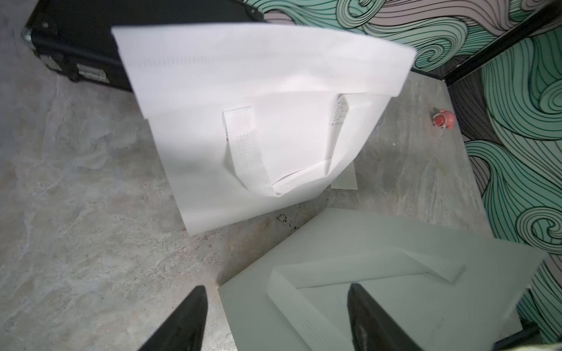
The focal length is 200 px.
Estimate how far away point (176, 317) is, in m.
0.072
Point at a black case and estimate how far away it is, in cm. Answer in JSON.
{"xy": [67, 29], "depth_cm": 25.9}
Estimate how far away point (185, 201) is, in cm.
19.9
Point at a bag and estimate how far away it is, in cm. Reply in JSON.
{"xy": [262, 101], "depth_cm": 15.5}
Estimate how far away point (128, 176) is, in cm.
29.1
